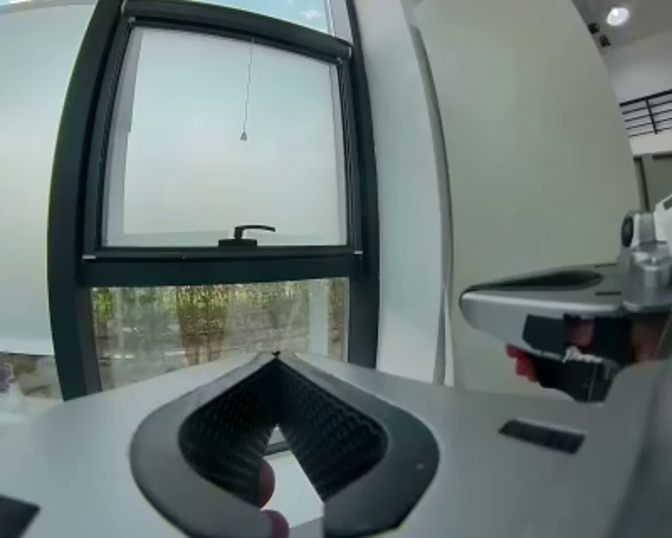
Operator: When you look at this photo, can you tell me which of the two, point (x=88, y=78) or point (x=365, y=135), is positioned farther away from the camera that took it?
Robot: point (x=365, y=135)
Operator: When you look at this photo, can you tell me which of the two, point (x=404, y=78) or point (x=304, y=333), is positioned farther away from the camera that took it?
Robot: point (x=304, y=333)
Operator: what depth is point (x=397, y=172) at
(Unit: millimeters)
Robot: around 793 millimetres
Operator: If I drew a straight line from point (x=397, y=172) to point (x=299, y=209), how long would it be, in millimeters?
Robot: around 343 millimetres
Operator: For the log: distance between point (x=304, y=333) and point (x=88, y=78), in millimeters?
Robot: around 1064 millimetres
